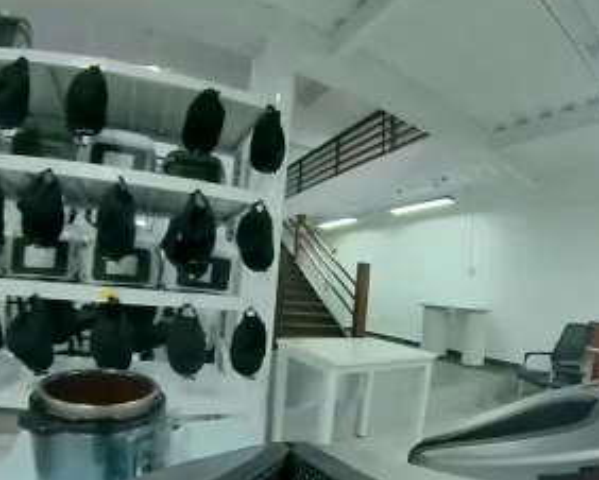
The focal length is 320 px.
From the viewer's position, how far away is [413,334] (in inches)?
184.42

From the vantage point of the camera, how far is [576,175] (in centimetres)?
325.8

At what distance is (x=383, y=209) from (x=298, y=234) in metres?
1.562

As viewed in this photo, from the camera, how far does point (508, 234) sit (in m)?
3.851

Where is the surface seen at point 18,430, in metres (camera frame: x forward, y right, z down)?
(1.171, -1.507, 0.969)

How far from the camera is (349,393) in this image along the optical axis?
228.9 centimetres

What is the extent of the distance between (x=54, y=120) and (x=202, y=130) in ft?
2.973

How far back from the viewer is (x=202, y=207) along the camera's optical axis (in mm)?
1130

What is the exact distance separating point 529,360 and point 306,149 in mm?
4853

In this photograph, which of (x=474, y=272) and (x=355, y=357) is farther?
(x=474, y=272)

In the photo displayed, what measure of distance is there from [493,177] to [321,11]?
11.106 ft

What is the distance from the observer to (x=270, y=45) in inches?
76.30

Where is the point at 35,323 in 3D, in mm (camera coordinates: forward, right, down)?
(797, -823, 239)

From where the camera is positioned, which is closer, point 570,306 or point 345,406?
point 345,406

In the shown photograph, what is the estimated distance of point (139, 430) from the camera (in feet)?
1.381

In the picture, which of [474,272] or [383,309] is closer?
[474,272]

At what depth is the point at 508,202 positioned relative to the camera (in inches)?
154.64
